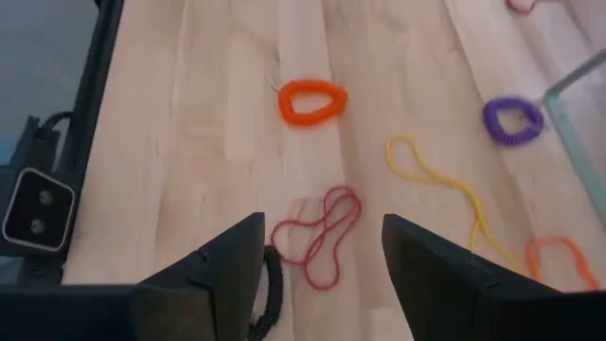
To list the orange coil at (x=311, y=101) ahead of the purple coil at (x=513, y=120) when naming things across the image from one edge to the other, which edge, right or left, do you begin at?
Left
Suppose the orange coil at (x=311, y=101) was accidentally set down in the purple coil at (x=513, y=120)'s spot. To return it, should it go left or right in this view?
Left
